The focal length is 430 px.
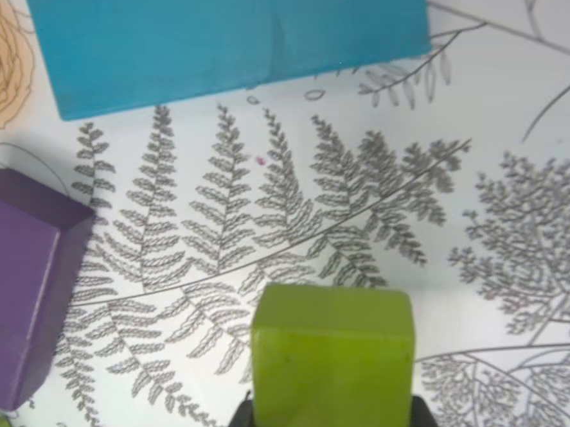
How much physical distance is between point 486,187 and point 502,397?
60mm

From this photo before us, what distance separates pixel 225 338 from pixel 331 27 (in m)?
0.090

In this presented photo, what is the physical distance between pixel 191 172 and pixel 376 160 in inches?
2.02

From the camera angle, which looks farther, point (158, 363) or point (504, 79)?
point (158, 363)

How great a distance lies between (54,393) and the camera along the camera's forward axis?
15.6 centimetres

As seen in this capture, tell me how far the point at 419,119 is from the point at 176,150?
6.6 centimetres

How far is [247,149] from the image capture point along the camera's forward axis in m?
0.118

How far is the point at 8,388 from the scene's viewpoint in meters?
0.138

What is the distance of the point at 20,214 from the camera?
12.0 centimetres

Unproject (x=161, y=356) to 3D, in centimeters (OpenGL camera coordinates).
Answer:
(-3.8, -4.1, -14.3)

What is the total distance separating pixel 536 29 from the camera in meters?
0.095

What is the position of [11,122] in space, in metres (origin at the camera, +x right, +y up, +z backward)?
(-0.077, 0.025, -0.129)

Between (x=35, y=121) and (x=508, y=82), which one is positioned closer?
(x=508, y=82)

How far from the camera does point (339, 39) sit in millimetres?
91

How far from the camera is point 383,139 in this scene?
11.0 centimetres

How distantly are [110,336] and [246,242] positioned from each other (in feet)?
0.181

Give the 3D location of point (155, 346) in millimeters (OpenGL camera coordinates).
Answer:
(-39, -38, -143)

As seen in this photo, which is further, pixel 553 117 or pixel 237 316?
pixel 237 316

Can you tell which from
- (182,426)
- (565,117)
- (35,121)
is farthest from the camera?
(182,426)

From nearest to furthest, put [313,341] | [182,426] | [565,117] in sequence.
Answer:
1. [313,341]
2. [565,117]
3. [182,426]

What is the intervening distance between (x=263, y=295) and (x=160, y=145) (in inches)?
2.23

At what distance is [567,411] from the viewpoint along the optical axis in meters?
0.123

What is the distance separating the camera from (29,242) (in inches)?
4.80
